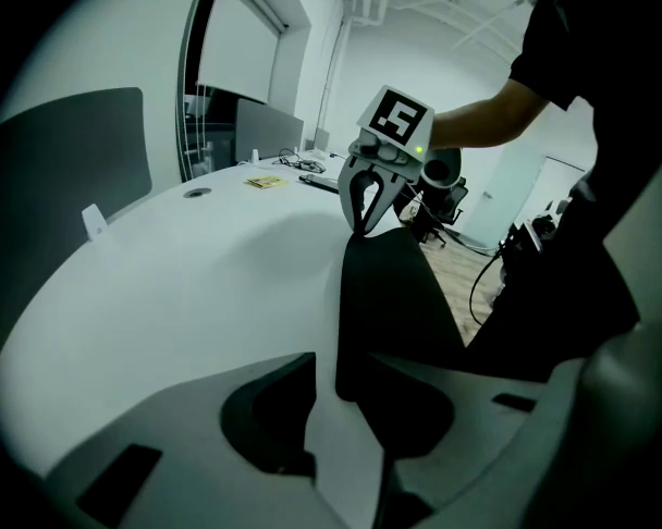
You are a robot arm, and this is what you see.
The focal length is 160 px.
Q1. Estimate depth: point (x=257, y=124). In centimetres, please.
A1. Approximately 53.1 centimetres.

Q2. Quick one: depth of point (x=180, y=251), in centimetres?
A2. Approximately 16.5 centimetres.

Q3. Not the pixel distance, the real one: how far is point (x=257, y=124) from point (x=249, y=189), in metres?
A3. Approximately 0.456 metres.

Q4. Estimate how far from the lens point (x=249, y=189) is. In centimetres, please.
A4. Approximately 35.3 centimetres.

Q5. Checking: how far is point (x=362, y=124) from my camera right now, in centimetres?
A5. Approximately 16.5 centimetres.

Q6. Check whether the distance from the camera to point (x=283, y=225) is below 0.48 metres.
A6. Yes.

